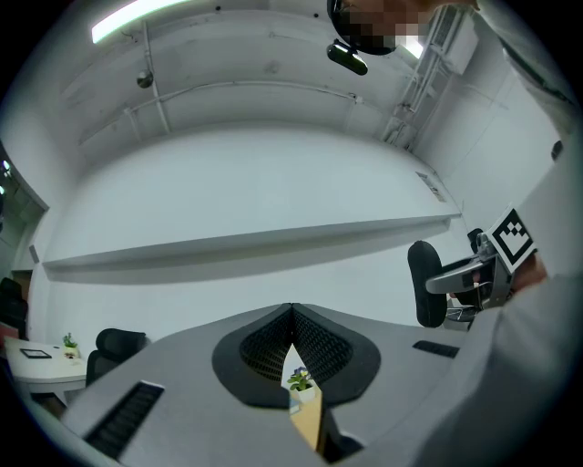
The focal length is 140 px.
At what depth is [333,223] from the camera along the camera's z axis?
70.4 cm

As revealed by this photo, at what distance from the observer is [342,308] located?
0.641 metres

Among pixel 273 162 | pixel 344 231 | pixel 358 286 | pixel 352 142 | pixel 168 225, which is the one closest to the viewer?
pixel 168 225

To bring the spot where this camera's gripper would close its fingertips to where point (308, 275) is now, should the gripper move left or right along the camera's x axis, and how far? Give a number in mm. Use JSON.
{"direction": "right", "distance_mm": 82}

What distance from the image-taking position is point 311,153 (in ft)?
3.568

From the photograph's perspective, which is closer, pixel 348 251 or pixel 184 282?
pixel 184 282

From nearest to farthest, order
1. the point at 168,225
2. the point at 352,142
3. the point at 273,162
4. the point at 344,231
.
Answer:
1. the point at 168,225
2. the point at 344,231
3. the point at 273,162
4. the point at 352,142

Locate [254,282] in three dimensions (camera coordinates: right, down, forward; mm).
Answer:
(-184, 241, 653)

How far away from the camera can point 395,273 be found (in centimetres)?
78.8

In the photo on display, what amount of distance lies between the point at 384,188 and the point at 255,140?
123.0 cm

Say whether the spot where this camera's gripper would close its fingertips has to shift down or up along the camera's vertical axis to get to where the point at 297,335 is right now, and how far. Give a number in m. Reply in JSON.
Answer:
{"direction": "down", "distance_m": 0.029}

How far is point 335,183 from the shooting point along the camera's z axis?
2.956 feet

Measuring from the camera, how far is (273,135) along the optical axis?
121.1 cm

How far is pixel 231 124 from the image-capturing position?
4.280 feet

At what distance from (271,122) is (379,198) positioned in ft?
5.076

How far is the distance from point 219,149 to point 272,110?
0.998 metres

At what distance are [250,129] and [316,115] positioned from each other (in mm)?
954

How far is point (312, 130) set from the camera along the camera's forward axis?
144.4 cm

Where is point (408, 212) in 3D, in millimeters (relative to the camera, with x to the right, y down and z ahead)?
(944, -178, 906)

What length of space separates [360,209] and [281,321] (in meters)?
0.863

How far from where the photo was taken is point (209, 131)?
3.804 feet

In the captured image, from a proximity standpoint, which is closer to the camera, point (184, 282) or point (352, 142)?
point (184, 282)

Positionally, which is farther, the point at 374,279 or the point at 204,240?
the point at 374,279

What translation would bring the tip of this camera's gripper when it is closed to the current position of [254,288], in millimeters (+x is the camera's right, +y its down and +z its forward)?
(-189, 215, 527)

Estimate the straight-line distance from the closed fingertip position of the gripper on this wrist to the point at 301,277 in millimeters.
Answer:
617

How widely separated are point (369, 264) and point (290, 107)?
1.956 meters

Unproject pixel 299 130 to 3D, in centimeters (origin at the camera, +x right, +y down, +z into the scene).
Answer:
(9.1, -120.0, 137.7)
